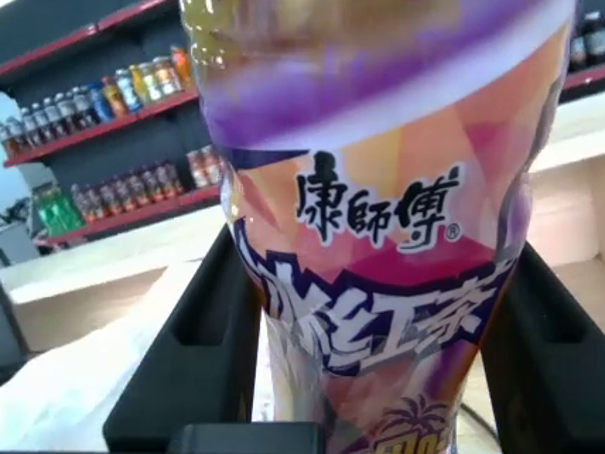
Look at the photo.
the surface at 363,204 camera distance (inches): 2.6
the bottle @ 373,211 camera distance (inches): 2.7
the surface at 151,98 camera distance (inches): 77.1
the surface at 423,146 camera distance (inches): 2.4
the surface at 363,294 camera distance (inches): 3.0
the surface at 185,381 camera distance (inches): 2.9
